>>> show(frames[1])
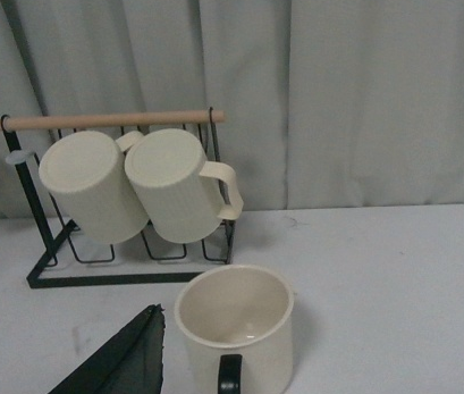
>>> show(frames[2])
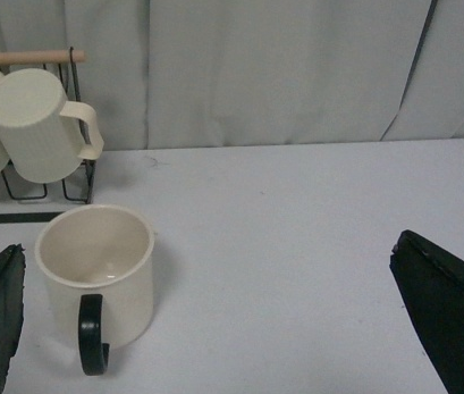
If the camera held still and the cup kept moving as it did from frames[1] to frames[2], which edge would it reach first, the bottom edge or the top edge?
the top edge
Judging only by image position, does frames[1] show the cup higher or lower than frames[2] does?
lower
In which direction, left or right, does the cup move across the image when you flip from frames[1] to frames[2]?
left
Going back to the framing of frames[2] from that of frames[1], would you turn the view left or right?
right
